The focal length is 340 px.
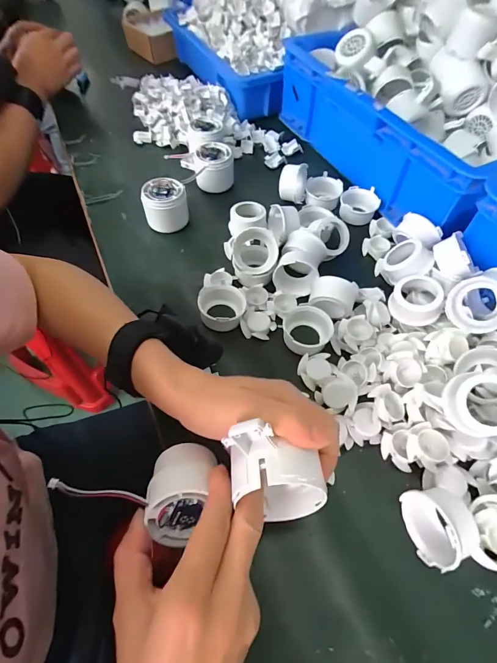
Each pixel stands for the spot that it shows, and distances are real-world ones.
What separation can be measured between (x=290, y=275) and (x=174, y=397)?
25.4 cm

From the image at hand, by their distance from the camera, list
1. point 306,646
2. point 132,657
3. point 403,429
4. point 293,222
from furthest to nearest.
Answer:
1. point 293,222
2. point 403,429
3. point 306,646
4. point 132,657

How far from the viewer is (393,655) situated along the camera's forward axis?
0.799 feet

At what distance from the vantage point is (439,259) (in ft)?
1.247

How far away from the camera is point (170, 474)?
236 millimetres

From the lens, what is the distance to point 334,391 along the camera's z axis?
33.2 centimetres

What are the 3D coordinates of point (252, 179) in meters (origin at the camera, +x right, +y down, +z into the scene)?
(0.007, -0.255, 0.571)

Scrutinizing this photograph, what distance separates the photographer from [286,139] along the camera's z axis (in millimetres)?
586

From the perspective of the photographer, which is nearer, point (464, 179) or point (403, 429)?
point (403, 429)

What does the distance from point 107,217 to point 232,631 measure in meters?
0.493

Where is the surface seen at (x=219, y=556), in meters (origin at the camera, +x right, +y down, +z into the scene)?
(-0.017, 0.128, 0.194)

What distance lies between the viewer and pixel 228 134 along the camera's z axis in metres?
0.588

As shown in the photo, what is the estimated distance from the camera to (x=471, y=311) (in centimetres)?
36.7

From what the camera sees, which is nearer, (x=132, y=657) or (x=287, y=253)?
(x=132, y=657)

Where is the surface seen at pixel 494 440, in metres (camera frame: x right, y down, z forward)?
(0.213, 0.095, 0.296)

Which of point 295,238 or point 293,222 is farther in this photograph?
point 293,222

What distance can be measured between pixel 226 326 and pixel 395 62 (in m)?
0.497

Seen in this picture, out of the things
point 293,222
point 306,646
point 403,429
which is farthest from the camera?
point 293,222

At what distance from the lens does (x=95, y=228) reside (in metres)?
0.488

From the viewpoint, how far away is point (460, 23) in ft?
1.561

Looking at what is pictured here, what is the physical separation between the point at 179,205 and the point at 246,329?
19.3cm

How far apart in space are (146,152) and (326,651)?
0.662m
